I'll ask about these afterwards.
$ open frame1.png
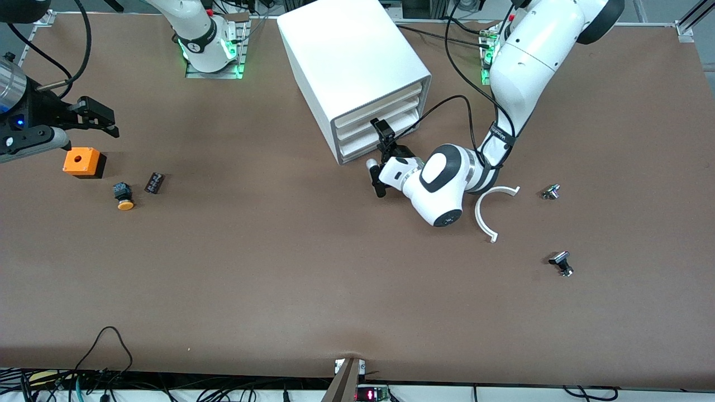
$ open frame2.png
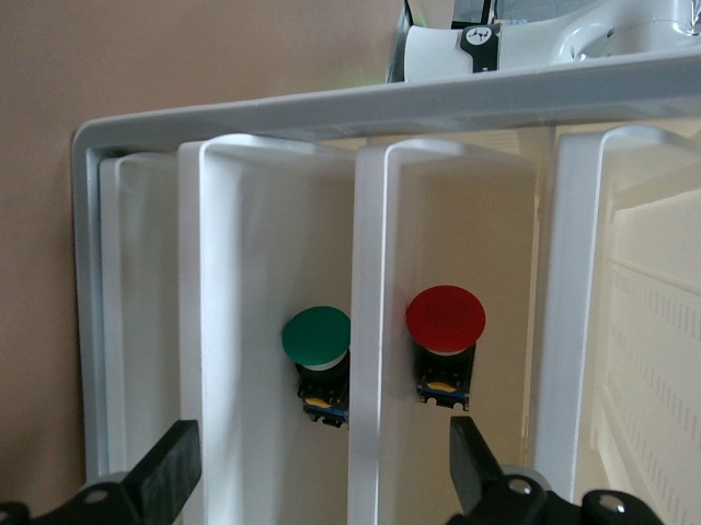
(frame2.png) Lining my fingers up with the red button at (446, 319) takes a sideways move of 0.055 metres to the right.
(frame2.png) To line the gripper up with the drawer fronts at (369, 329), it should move 0.016 metres to the right and 0.040 metres up.
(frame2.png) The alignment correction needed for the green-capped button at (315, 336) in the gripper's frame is 0.010 metres to the left and 0.020 metres up.
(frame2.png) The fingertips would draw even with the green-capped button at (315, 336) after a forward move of 0.063 metres.
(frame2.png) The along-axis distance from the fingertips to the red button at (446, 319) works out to 0.046 metres.
